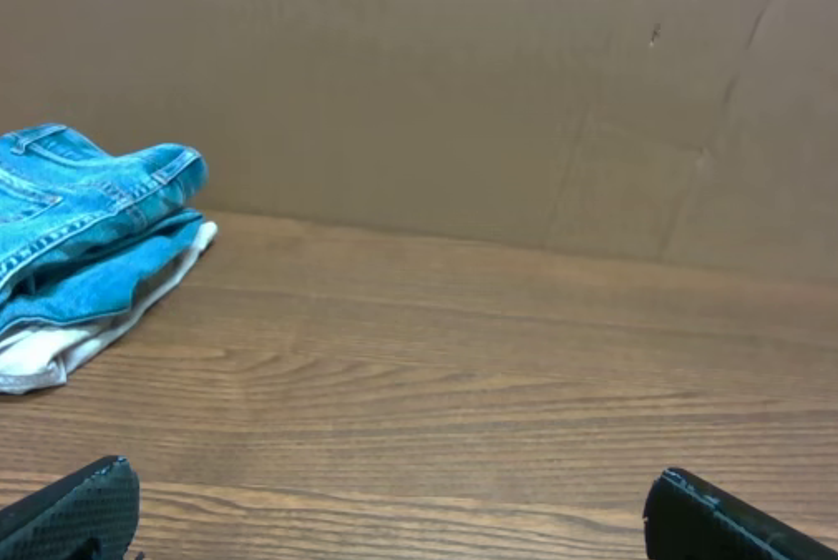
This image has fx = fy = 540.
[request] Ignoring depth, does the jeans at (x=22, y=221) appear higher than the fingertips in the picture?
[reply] Yes.
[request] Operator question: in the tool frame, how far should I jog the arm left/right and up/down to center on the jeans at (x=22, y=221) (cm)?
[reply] Move 25.1 cm left and 4.0 cm down.
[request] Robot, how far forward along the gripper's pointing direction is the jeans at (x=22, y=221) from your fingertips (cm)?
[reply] 27.2 cm in the pointing direction.
